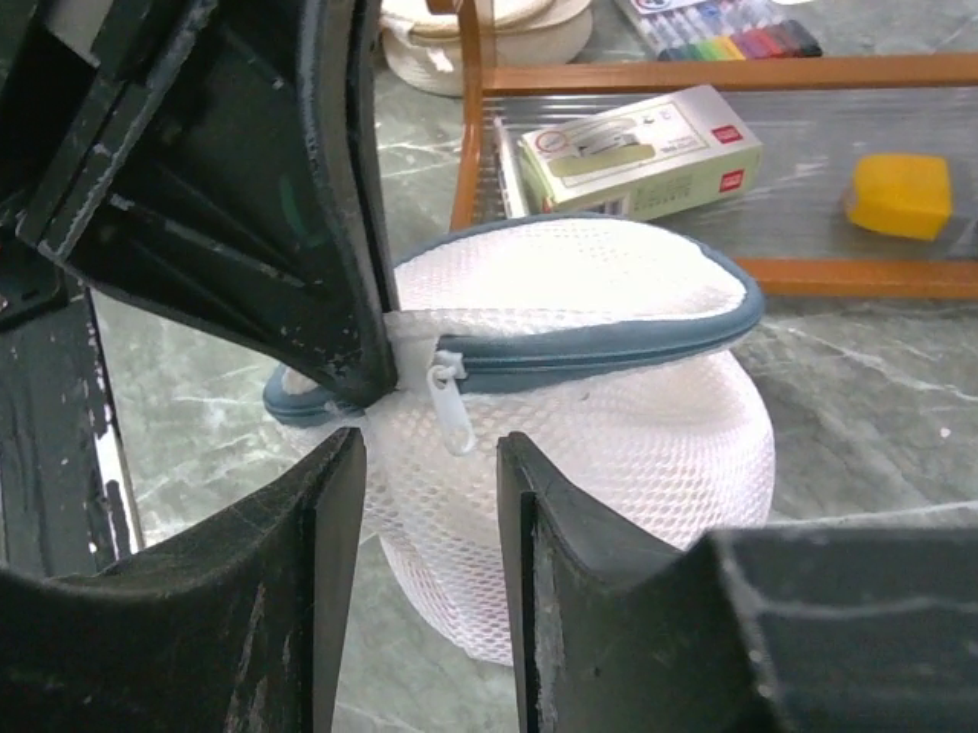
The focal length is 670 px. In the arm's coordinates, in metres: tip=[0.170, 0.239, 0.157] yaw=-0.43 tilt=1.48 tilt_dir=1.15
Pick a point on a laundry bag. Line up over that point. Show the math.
Laundry bag: pixel (570, 319)
Going straight down, the gripper lands at: (442, 494)
Gap right in the picture ≈ 0.034 m
Gap up in the picture ≈ 0.029 m
Picture right, in the arm's axes = (cos(yaw), sin(yaw)) = (cos(-0.43), sin(-0.43)) = (0.909, -0.417)
Picture up, in the arm's axes = (-sin(yaw), cos(yaw)) = (0.417, 0.909)
Move = gap right × picture right + gap up × picture up = 0.034 × (0.909, -0.417) + 0.029 × (0.417, 0.909) = (0.043, 0.012) m
Target = tip + move = (0.170, 0.239) + (0.043, 0.012) = (0.213, 0.251) m
Distance to move = √(0.043² + 0.012²) = 0.045 m
Already lined up (within 0.02 m)? 0.045 ≥ 0.02, so no
